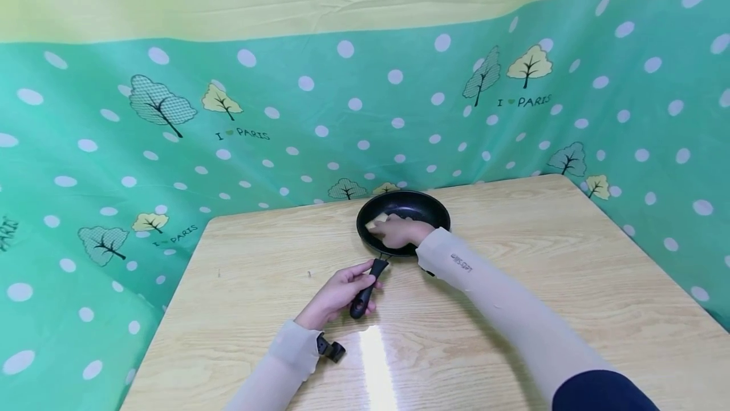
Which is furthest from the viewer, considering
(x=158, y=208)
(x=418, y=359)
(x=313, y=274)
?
(x=158, y=208)

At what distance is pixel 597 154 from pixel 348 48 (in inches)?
24.39

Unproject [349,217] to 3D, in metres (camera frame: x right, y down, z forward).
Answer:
(-0.051, 0.036, 0.699)

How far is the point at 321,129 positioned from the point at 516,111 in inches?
16.63

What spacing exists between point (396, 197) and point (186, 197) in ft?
1.76

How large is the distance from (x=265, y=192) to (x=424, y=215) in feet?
1.37

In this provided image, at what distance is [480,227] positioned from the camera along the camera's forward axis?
62.5 cm

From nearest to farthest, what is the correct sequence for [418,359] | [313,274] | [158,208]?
[418,359], [313,274], [158,208]

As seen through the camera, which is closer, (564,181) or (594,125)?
(594,125)

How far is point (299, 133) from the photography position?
1.783 ft

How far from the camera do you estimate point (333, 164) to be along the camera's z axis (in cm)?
61.5

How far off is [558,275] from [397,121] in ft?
1.53

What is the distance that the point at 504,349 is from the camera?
0.44 meters

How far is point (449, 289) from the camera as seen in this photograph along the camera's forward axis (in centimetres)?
52.6

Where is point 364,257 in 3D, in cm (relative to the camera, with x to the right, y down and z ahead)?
(-1.0, 12.9, 60.2)

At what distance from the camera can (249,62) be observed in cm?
42.4

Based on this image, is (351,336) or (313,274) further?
(313,274)

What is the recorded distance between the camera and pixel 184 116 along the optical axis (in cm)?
50.4

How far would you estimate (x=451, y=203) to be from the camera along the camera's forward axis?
68.8cm

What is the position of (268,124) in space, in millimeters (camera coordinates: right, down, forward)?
(-201, -179, 529)

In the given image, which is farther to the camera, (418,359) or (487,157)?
(487,157)

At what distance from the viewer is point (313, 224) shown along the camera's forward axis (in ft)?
2.27

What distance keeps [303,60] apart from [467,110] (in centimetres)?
34.1
